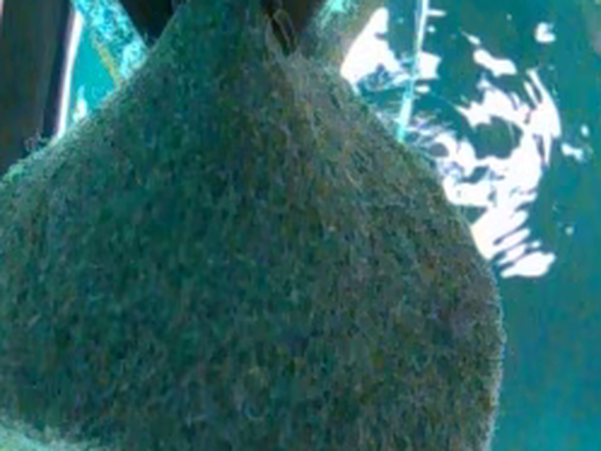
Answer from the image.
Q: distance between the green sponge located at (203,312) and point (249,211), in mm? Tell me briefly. About 11 millimetres, straight-line.
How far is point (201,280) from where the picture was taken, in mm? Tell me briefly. Estimated at 75 millimetres.
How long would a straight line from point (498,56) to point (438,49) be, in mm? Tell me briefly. ~17 millimetres
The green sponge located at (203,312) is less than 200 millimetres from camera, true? yes
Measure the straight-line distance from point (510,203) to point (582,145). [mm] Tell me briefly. Close to 26 millimetres.
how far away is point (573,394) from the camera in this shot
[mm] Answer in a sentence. It's 209 millimetres away.
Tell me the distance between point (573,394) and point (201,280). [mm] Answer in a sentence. That's roughly 161 millimetres.
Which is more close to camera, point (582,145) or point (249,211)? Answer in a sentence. The nearer one is point (249,211).
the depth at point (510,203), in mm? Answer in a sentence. That's 225 millimetres.
